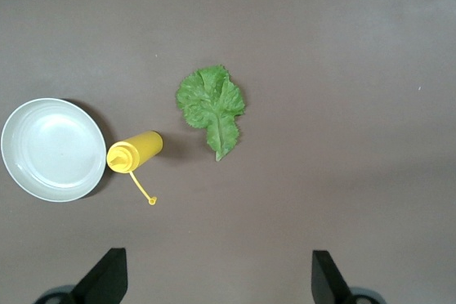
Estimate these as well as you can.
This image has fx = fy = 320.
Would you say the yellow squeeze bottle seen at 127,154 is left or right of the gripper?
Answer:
Left, judging by the image.
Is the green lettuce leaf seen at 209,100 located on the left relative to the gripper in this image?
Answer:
yes
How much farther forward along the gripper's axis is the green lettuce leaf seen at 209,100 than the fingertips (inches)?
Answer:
About 16.9 inches, forward only.
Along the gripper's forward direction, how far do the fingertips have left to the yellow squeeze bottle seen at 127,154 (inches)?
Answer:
Around 12.1 inches to go.
